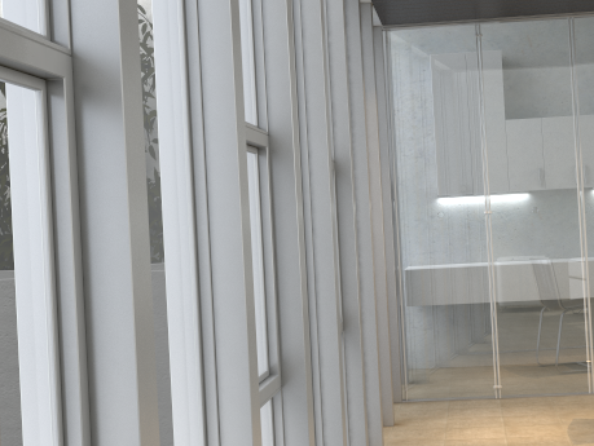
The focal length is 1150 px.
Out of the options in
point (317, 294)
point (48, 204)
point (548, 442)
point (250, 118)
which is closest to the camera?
point (48, 204)

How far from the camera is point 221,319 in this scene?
2.77 m

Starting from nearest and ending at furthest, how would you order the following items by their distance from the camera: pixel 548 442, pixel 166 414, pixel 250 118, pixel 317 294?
pixel 166 414 → pixel 250 118 → pixel 317 294 → pixel 548 442

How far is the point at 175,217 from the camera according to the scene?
8.53 ft

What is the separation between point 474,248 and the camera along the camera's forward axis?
26.5 ft

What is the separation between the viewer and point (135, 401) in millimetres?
1855

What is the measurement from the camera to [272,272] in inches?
143

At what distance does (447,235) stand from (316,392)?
375cm

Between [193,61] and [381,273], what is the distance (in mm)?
4637

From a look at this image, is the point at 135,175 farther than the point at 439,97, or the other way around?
the point at 439,97

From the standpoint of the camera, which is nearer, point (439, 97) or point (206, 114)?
point (206, 114)

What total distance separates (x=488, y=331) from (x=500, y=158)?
1232 mm

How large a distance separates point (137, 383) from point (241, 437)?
949mm

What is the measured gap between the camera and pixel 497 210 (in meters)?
8.06

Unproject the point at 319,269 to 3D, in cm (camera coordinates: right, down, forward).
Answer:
(9, 19, 457)

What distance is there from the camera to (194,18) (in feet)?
9.06

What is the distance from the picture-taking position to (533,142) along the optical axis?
804 centimetres

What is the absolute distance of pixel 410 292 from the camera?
26.9 ft

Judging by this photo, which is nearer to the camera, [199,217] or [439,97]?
[199,217]

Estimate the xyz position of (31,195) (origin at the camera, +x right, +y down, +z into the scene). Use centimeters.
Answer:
(-40, -4, 176)

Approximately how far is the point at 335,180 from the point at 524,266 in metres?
2.99

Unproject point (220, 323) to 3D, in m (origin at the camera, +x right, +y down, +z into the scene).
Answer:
(-0.18, 0.24, 2.77)

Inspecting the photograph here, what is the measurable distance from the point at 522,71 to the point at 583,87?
17.5 inches
